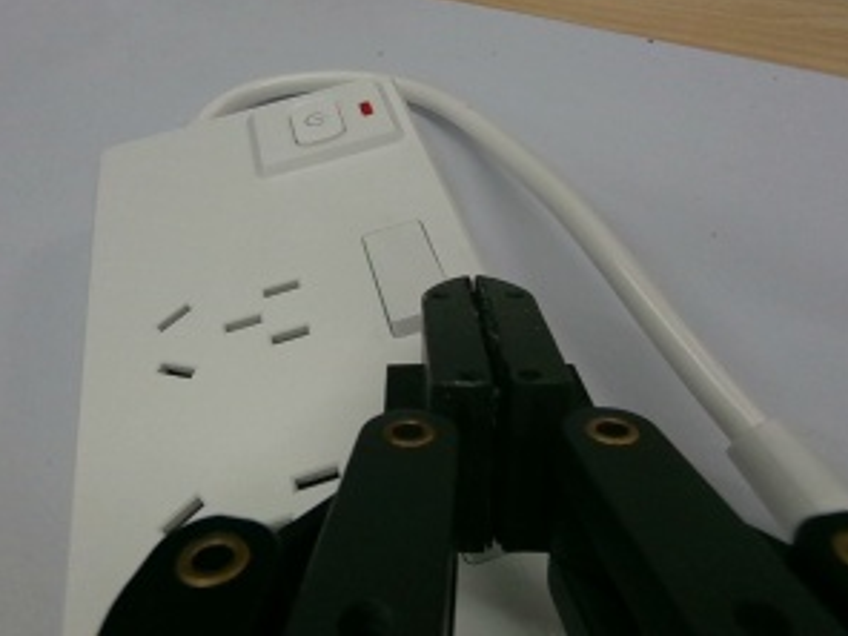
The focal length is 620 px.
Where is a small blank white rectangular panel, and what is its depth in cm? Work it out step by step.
Position in the image: (402, 276)
Edges: (375, 288), (441, 266)
Apparent span = √((441 - 375)² + (288 - 266)²) = 70 px
Actual span ≈ 1.4 cm
Depth = focal length × actual span / apparent span = 620 × 1.4 / 70 = 12.4 cm
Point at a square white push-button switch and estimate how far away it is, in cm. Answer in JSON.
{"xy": [310, 127], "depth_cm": 16.1}
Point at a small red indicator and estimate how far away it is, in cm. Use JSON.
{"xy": [368, 110], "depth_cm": 16.4}
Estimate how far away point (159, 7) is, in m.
0.277
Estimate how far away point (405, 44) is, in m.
0.232
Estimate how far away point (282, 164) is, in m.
0.154
